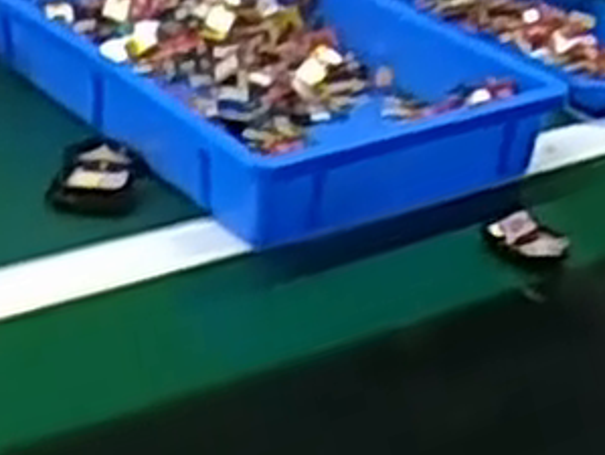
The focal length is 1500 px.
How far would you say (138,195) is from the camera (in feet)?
2.918

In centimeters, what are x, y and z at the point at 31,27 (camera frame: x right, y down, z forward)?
(-18.6, -13.8, 102.4)

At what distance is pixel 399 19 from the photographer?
1.056m

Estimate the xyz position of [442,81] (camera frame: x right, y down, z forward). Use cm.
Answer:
(9.5, -10.0, 104.6)

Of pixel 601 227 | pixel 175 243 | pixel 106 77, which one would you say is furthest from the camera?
pixel 601 227

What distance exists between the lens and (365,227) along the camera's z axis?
88.9 centimetres

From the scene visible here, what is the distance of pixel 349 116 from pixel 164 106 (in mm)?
160

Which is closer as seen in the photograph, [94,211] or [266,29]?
[94,211]

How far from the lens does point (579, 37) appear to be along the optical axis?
112.6 cm

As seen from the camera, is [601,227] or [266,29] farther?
[601,227]

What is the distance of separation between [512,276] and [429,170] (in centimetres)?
8.2

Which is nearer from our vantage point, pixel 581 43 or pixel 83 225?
pixel 83 225

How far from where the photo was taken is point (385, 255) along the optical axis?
86.6cm

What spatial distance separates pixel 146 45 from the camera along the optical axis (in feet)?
3.497

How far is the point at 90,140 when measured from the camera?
3.122 feet

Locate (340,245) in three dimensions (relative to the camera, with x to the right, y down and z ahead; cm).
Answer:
(2.2, 1.1, 87.8)

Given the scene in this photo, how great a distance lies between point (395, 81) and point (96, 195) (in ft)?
0.928

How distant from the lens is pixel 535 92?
0.962 meters

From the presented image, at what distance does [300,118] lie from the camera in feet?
3.262

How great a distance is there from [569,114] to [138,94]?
0.308 metres

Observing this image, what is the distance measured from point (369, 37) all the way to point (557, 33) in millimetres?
150

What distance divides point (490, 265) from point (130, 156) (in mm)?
236

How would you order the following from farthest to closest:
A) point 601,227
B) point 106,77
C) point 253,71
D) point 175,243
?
point 601,227
point 253,71
point 106,77
point 175,243
